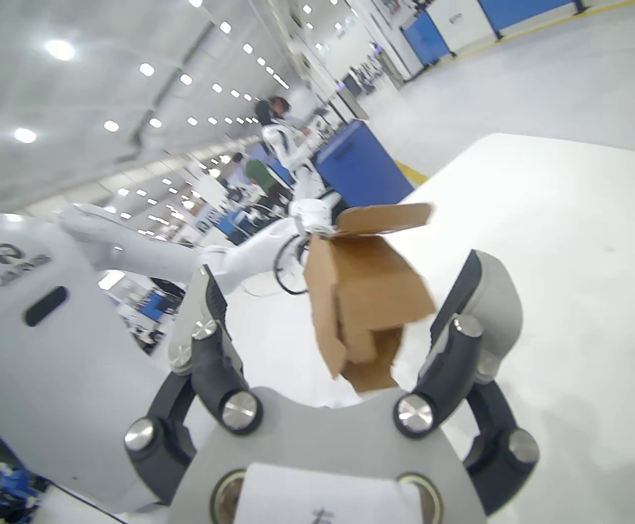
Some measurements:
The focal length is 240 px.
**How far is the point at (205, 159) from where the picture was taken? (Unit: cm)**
about 640.4 cm

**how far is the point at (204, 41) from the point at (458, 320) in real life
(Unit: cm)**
about 682.5 cm

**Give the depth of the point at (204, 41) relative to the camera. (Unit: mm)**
about 4645 mm

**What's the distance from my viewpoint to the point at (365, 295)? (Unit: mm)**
about 192 mm

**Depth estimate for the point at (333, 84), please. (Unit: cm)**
about 605.6 cm

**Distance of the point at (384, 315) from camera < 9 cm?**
no

